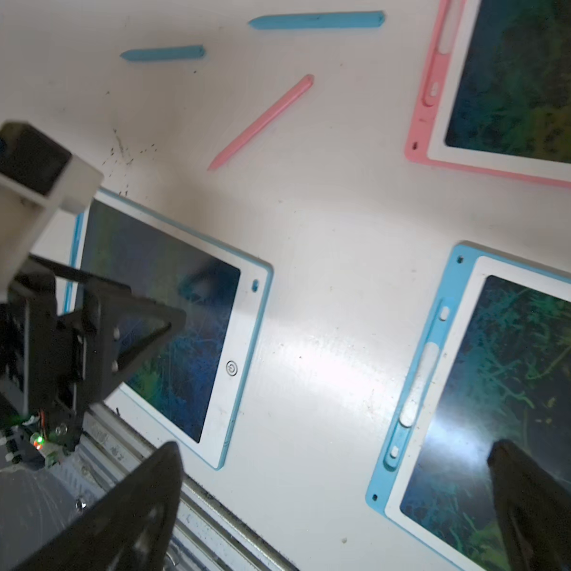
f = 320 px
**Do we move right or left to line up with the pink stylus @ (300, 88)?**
left

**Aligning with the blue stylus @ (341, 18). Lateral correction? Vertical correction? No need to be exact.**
1 cm right / 14 cm up

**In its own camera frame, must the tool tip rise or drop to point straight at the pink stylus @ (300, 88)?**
up

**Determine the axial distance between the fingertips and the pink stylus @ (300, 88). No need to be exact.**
about 22 cm

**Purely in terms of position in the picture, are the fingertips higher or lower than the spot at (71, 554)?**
higher

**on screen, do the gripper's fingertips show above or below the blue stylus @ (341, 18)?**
below

